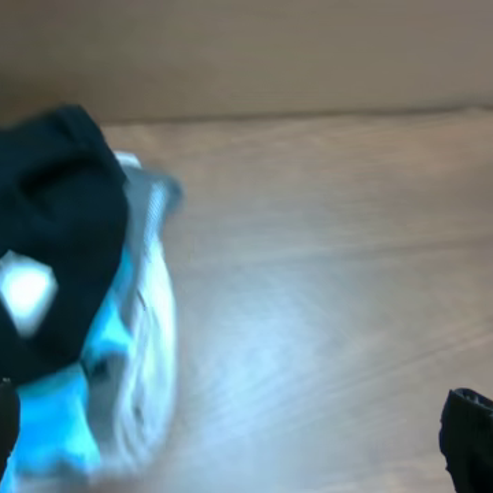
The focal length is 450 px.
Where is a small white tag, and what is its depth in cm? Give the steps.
Location: (26, 285)
Opposite edges: (8, 252), (43, 317)
Span in pixels = sqrt((43 - 8)^2 + (317 - 252)^2) = 74 px
Physical span ≈ 3.7 cm
Distance from the camera = focal length * physical span / span in pixels = 450 * 3.7 / 74 = 22.5 cm
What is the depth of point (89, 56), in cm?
37.0
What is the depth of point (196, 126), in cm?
48.7
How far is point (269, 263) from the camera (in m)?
0.452
